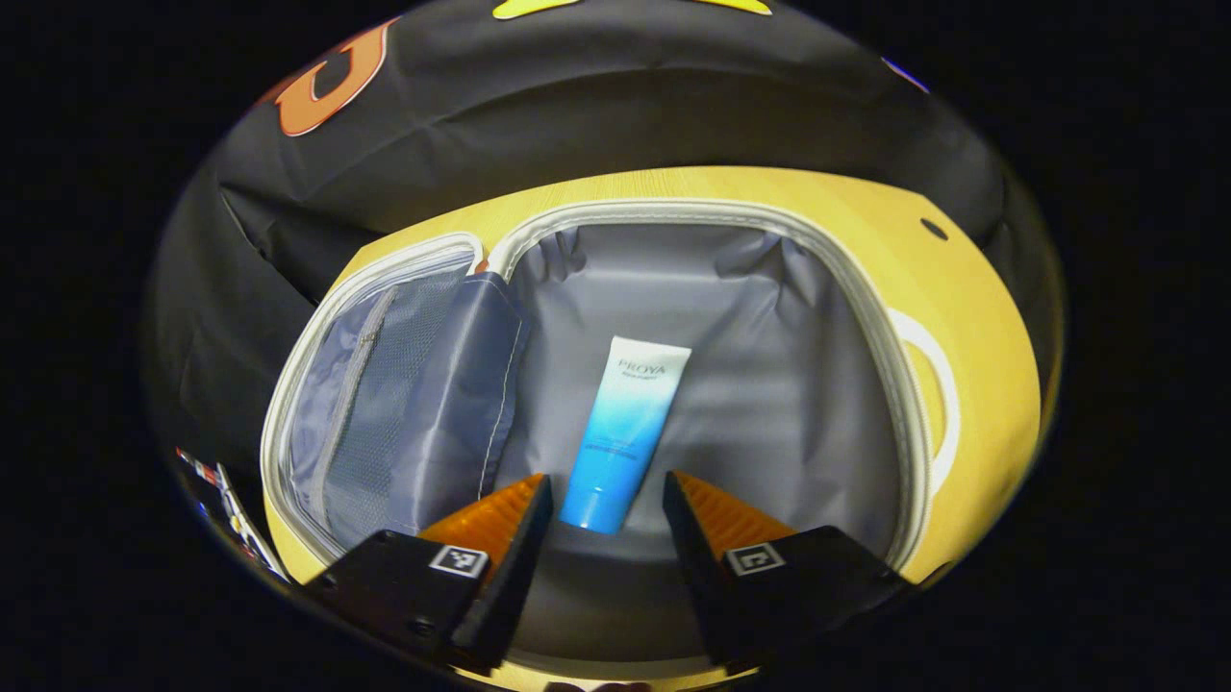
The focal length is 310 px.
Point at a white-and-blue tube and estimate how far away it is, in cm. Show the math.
Position in the image: (625, 432)
Endpoints: (587, 423), (657, 445)
Apparent size = √((657 - 587)² + (445 - 423)²) = 73 px
Actual size ≈ 3.7 cm
Distance = focal length × actual size / apparent size = 310 × 3.7 / 73 = 15.7 cm
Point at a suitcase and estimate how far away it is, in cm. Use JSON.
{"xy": [870, 317], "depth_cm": 11.9}
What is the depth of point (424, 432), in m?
0.11
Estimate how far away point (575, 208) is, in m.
0.19
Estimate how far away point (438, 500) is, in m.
0.10
